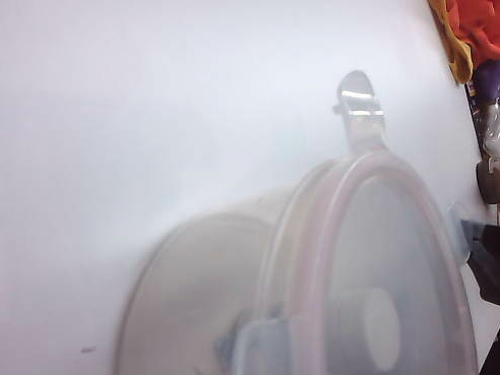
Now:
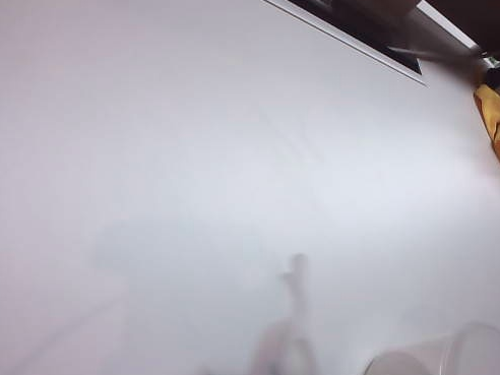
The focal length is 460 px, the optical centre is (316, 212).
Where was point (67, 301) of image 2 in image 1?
out of view
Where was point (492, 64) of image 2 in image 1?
out of view
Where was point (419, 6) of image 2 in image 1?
out of view
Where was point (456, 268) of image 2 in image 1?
[356, 115]
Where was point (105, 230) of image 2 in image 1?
out of view
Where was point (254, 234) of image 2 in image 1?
out of view
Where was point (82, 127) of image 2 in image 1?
out of view
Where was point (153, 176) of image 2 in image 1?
out of view
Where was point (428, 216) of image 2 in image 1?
[322, 34]
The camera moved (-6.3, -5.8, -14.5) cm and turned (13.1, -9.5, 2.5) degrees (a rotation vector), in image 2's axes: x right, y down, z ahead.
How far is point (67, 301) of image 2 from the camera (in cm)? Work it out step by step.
Match in image 1: out of view, so can't triangulate
Estimated depth ≈ 19.7 cm
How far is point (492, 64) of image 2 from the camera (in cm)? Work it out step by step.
Match in image 1: out of view, so can't triangulate
Estimated depth ≈ 88.5 cm
